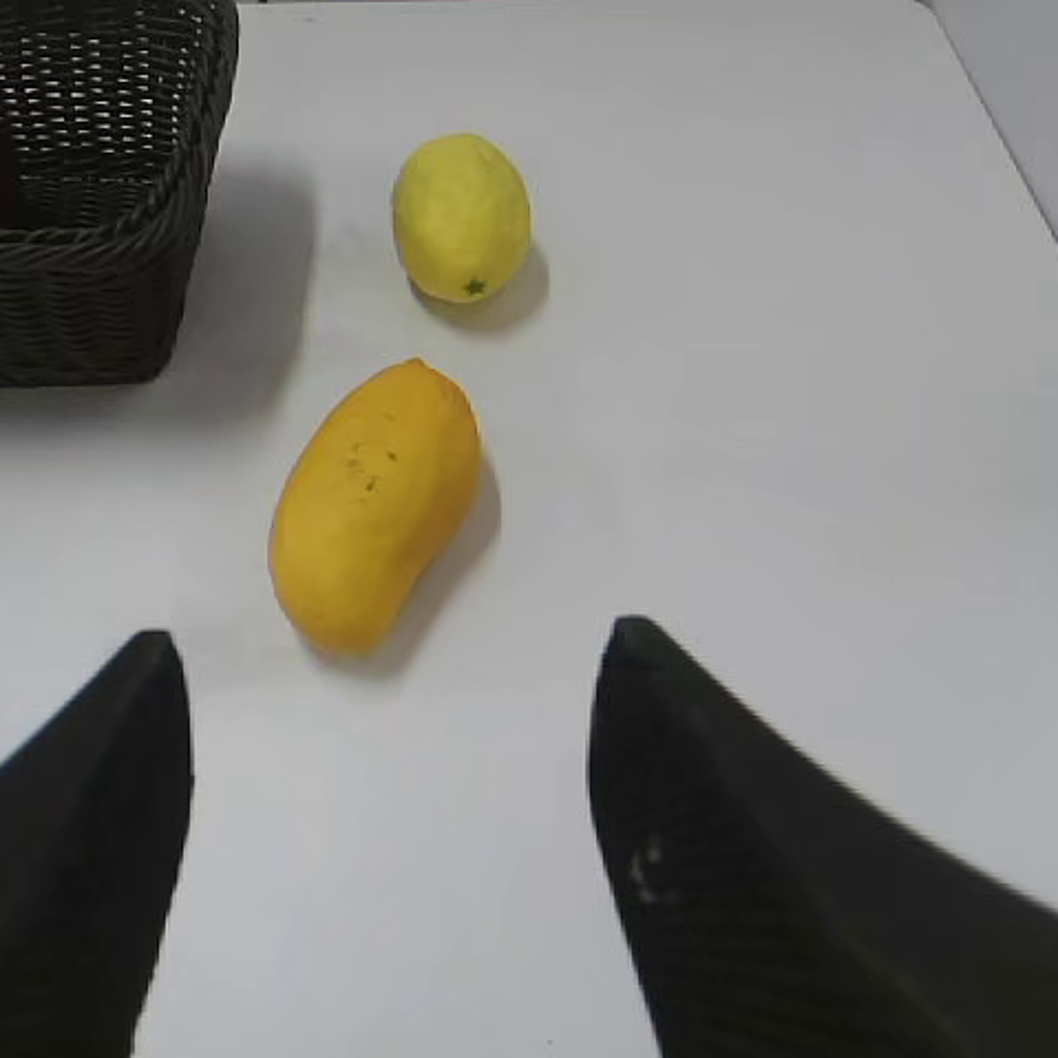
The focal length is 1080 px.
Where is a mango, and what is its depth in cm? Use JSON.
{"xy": [374, 502], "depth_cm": 36.3}
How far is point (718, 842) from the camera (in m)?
0.09
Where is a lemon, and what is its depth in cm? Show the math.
Location: (464, 215)
Endpoints: (462, 133), (462, 305)
Span in the image = 305 - 133 = 172 px
True span ~ 7.3 cm
Distance = focal length * true span / span in the image = 1080 * 7.3 / 172 = 45.8 cm
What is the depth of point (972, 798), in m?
0.34
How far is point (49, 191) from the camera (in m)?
0.54
